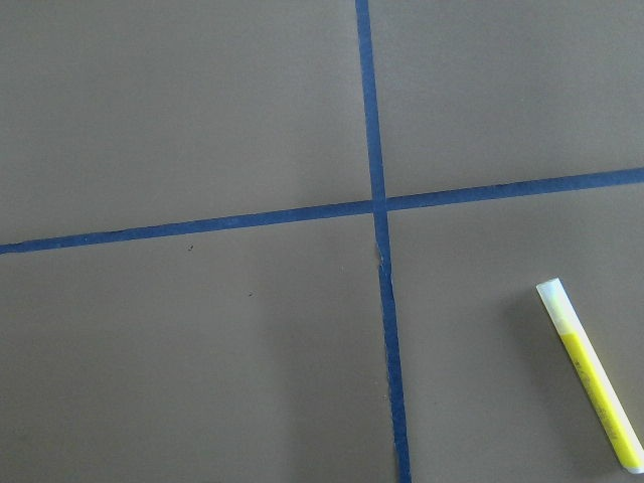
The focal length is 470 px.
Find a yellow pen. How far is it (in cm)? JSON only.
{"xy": [602, 396], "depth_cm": 30.3}
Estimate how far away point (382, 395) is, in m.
0.345
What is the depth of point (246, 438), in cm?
36.7
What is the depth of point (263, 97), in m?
0.381
